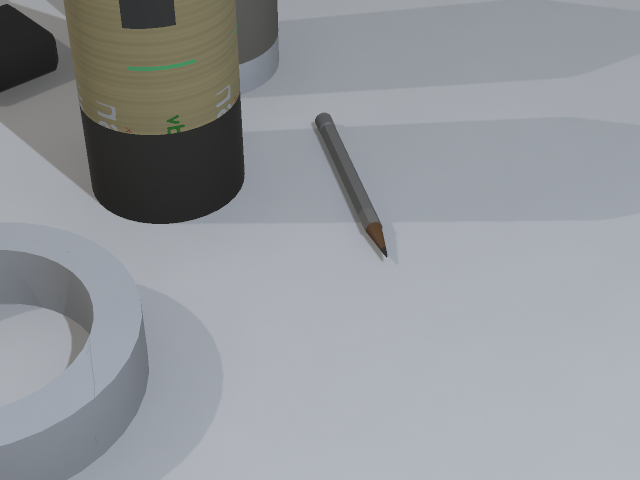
**Judging from the image, how far is the pencil at x=351, y=180 from the point at x=242, y=93?**
Just about 8.7 cm.

**Judging from the image, how far is the point at x=136, y=467 from the point at x=162, y=57?**
Just about 13.9 cm.

**Judging from the image, how far is the point at x=111, y=442 from the point at x=16, y=459?**
Just about 3.4 cm.

**Judging from the image, how far is the point at x=223, y=146 from the point at x=115, y=437?**
Just about 12.6 cm.

**Is the pencil at x=351, y=180 more than 23 cm from where the picture was taken? Write 1 for yes and 0 for no.**
1

